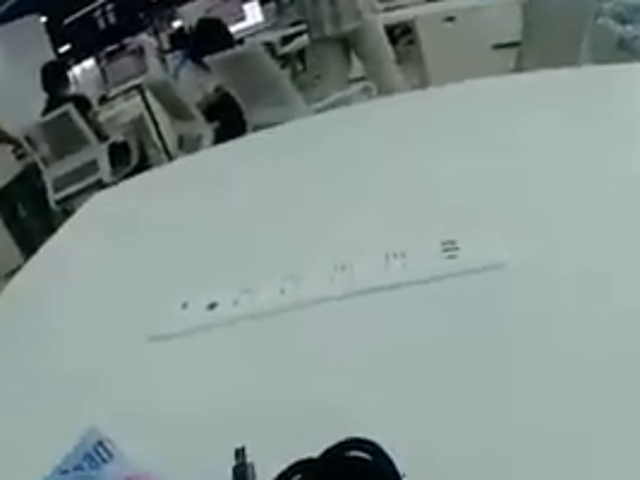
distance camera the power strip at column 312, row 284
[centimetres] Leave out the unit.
39.6
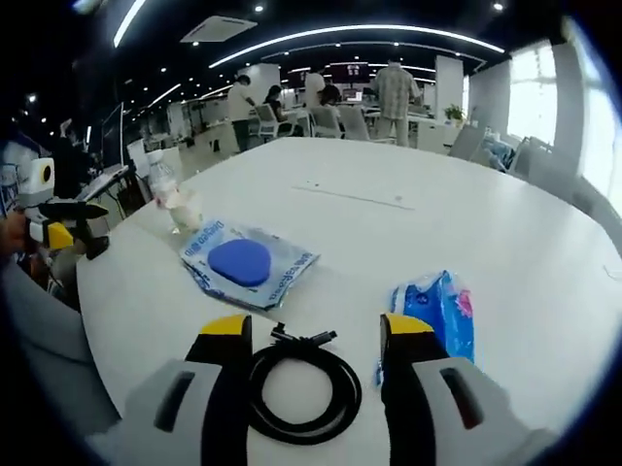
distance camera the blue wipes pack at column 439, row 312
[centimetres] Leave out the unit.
16.5
